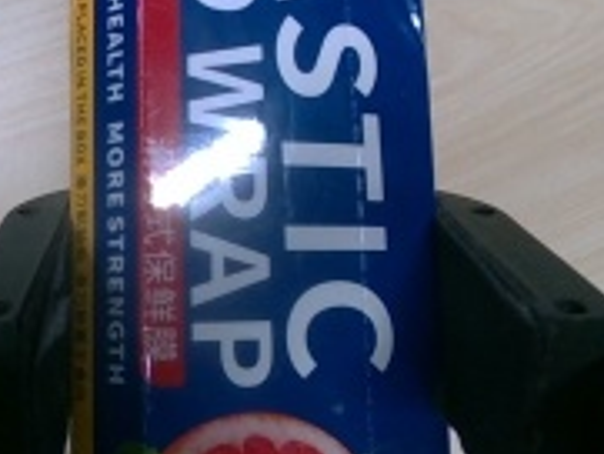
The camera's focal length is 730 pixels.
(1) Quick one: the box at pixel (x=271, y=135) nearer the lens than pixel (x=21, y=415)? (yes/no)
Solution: No
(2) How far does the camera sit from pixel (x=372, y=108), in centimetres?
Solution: 9.8 cm
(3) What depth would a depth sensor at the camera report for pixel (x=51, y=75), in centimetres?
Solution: 25.6 cm
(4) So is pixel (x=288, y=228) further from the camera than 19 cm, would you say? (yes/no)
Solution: No
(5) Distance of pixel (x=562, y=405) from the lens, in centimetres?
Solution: 7.7 cm
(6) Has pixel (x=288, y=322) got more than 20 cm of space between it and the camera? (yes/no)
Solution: No
